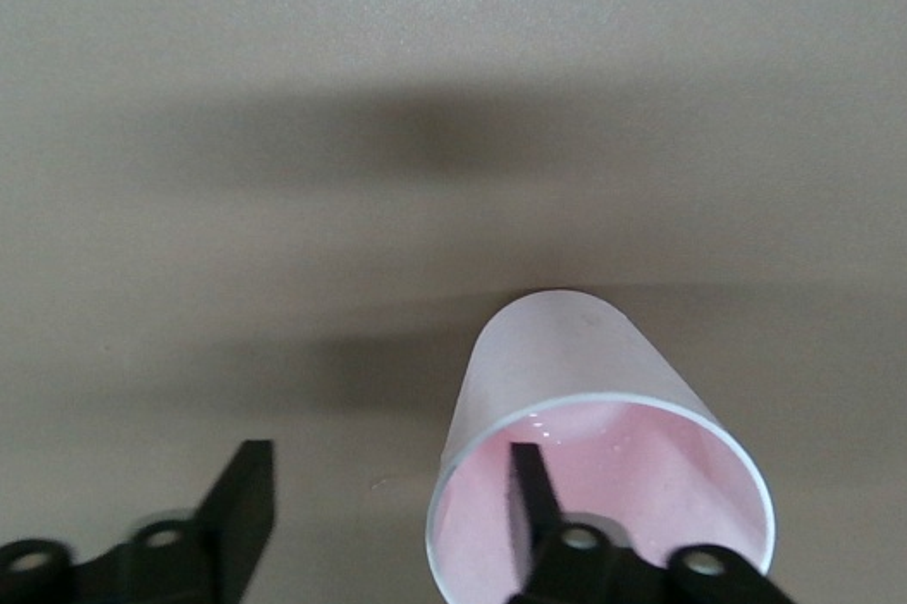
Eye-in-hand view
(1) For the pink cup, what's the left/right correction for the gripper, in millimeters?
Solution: 40 mm to the right
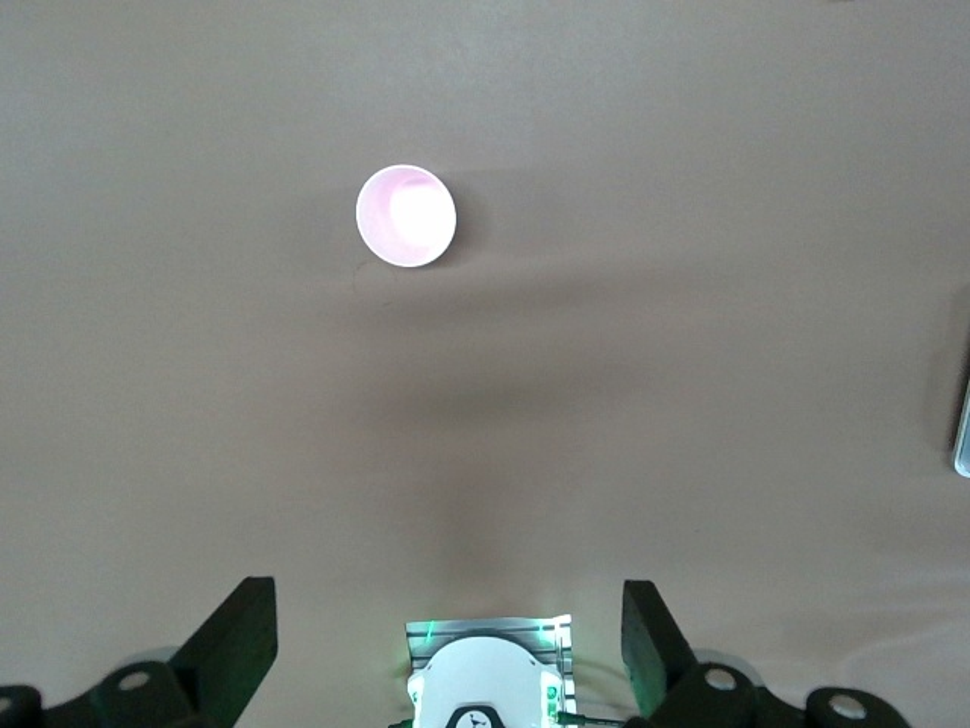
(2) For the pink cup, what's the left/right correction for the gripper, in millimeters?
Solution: 63 mm to the left
